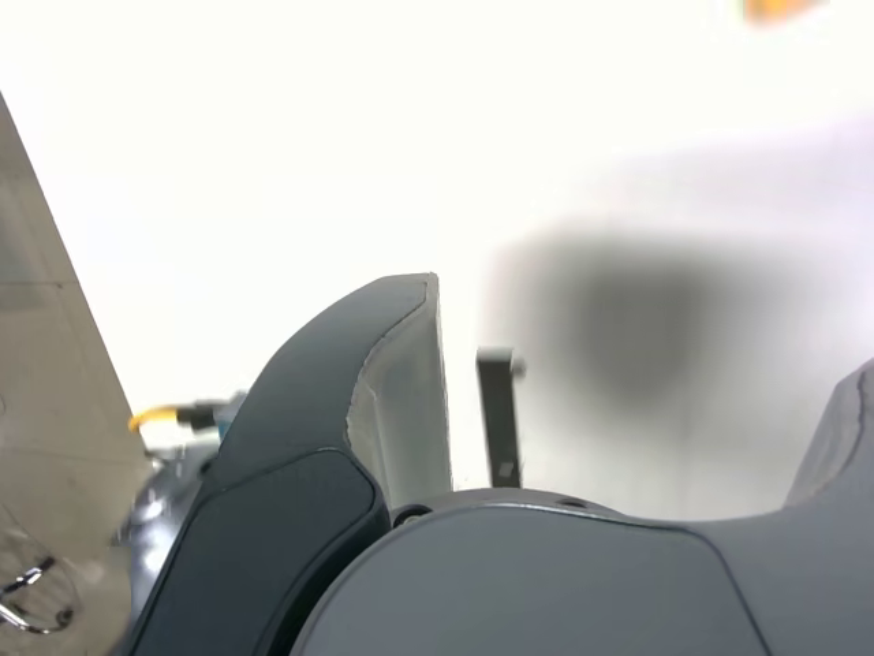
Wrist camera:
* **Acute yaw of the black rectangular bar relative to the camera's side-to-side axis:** 82°
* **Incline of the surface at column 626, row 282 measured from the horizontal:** 0°
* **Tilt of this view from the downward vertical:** 30°
